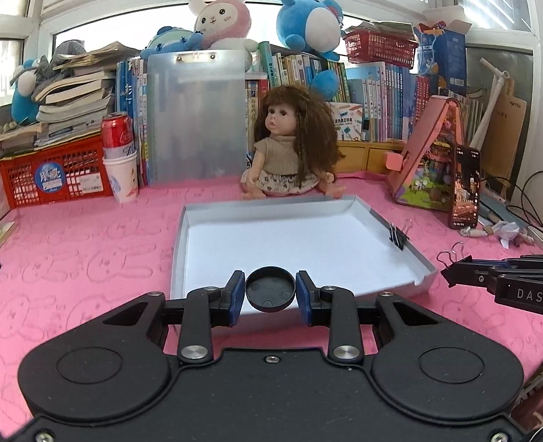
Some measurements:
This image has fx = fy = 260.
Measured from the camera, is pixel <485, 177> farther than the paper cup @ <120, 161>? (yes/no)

Yes

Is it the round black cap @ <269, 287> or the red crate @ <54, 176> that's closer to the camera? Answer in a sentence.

Comparing how far the round black cap @ <269, 287> and the red crate @ <54, 176> are from the camera, the nearer is the round black cap.

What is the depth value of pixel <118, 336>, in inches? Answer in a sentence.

The camera is separated from pixel <118, 336> by 2 in.

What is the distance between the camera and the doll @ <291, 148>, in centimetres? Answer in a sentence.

Seen from the camera, the doll @ <291, 148> lies at a depth of 51 cm.

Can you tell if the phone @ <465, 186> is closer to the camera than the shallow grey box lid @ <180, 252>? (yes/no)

No

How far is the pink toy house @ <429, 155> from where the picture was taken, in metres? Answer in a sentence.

The z-distance from the camera to the pink toy house @ <429, 155> is 0.46 m.

